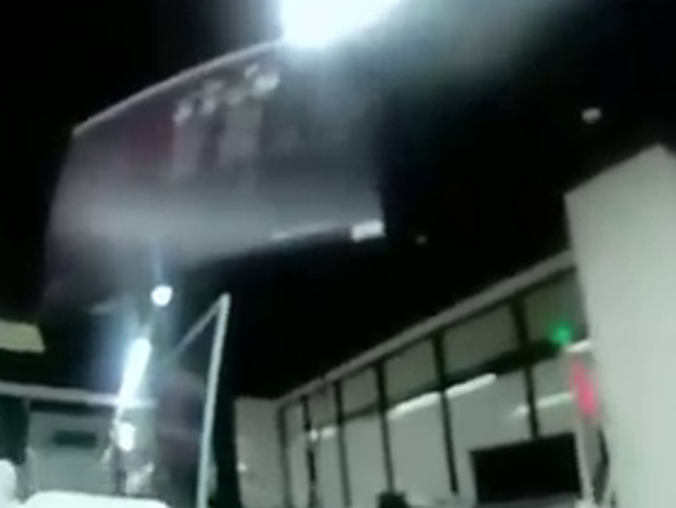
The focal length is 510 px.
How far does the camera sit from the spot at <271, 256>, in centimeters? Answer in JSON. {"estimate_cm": 58.6}
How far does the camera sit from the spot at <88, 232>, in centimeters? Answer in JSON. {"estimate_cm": 73.4}
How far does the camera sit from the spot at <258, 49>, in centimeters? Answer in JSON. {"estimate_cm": 72.2}
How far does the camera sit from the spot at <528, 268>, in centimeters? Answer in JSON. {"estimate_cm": 394.0}
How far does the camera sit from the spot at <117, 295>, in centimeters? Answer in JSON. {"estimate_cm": 66.8}
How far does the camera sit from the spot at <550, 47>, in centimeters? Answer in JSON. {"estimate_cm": 225.0}
